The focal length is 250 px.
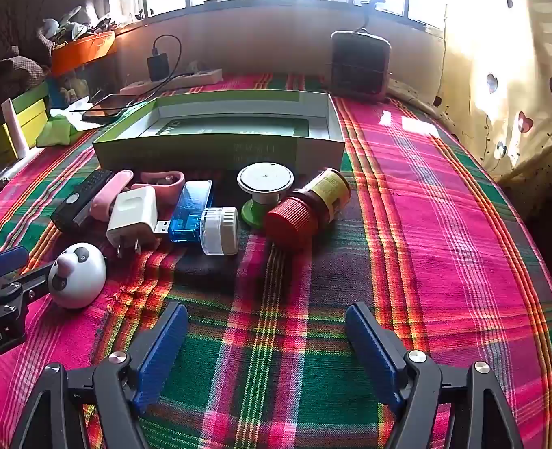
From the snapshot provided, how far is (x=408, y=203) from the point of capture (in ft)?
0.615

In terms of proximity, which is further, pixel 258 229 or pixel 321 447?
pixel 258 229

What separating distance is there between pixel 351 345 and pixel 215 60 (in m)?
0.695

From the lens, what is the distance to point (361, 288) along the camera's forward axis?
131mm

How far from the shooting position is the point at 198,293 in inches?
4.97

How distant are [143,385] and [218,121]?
30.0 centimetres

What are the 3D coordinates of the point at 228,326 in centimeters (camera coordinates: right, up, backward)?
(-2.3, -5.0, -11.4)

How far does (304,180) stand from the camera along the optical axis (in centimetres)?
20.2

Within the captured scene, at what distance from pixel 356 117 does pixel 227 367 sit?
352mm

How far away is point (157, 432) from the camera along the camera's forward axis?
72 mm

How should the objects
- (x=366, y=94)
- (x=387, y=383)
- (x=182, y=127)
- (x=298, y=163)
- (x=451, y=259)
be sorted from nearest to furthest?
(x=387, y=383) → (x=451, y=259) → (x=298, y=163) → (x=182, y=127) → (x=366, y=94)

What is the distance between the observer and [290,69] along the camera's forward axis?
0.553 meters

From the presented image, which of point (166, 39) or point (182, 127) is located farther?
point (166, 39)

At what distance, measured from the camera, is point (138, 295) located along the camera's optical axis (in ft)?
0.399

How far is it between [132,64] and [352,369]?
34.06 inches

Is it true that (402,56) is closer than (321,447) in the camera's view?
No

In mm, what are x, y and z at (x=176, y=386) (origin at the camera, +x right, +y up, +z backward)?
(-45, -73, -90)

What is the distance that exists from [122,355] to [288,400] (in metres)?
0.071

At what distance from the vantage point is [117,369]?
5.6 centimetres

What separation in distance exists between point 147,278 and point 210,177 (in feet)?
0.339

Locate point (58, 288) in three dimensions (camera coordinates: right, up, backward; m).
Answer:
(-0.129, -0.035, -0.103)

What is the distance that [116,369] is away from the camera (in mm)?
56

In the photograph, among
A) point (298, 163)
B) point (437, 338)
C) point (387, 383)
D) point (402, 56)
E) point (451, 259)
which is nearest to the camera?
point (387, 383)
